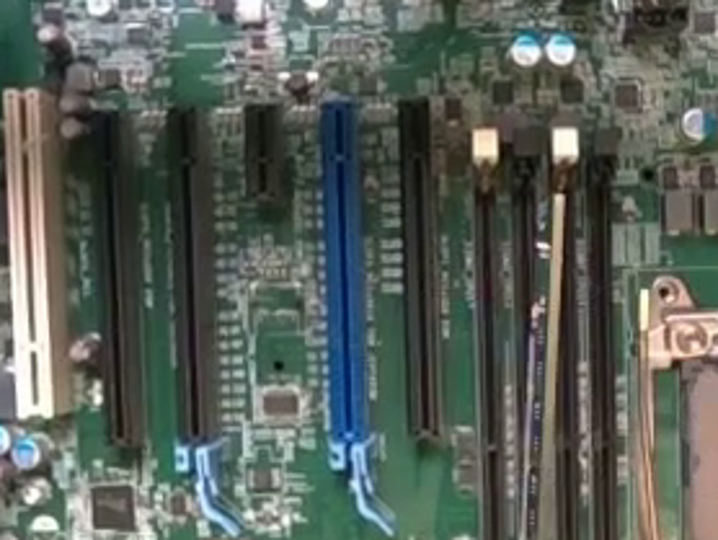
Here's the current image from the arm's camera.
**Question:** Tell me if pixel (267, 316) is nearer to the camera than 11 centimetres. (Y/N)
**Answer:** N.

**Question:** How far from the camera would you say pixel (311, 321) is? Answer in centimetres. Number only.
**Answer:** 28.3

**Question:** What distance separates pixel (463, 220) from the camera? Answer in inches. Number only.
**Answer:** 11.0

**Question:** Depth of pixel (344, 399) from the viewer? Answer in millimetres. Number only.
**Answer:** 272

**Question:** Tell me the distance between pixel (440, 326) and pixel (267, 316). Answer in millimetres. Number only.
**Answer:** 48

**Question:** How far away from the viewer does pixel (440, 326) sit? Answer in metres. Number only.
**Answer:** 0.279

